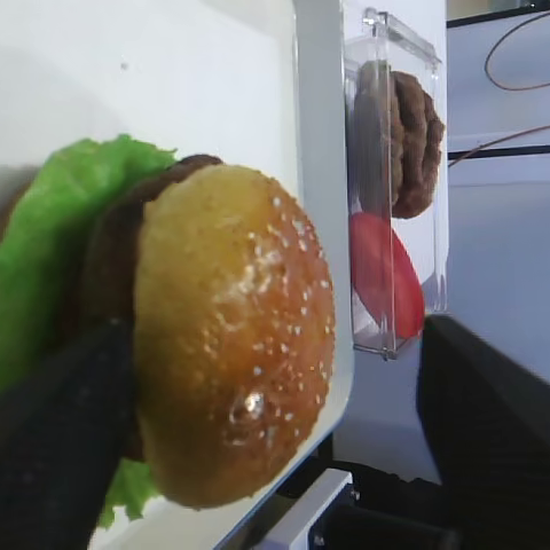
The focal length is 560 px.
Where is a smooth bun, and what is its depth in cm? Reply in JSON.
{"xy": [233, 304], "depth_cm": 11.3}
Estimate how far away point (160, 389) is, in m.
0.111
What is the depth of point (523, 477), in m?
0.078
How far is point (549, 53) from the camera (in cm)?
120.3
